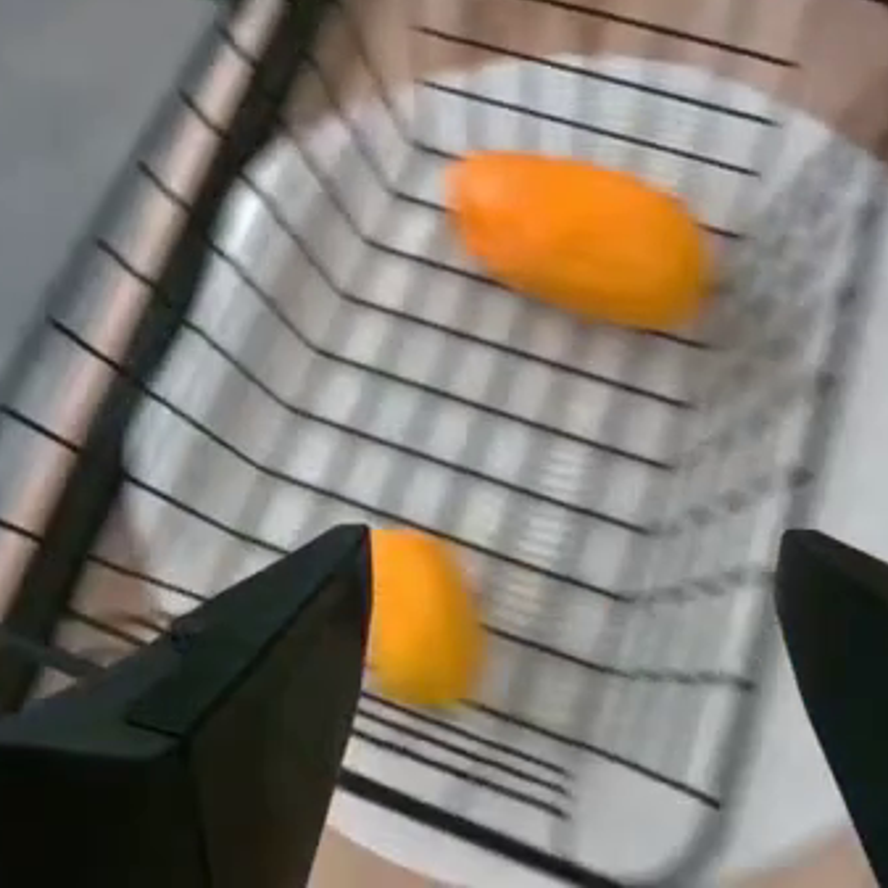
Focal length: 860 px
In the gripper's frame, the lemon's up/down displacement from the approach line is 0.113 m down.
To grasp the lemon, the jaws have to slide left.
The photo places the lemon at a depth of 0.297 m.
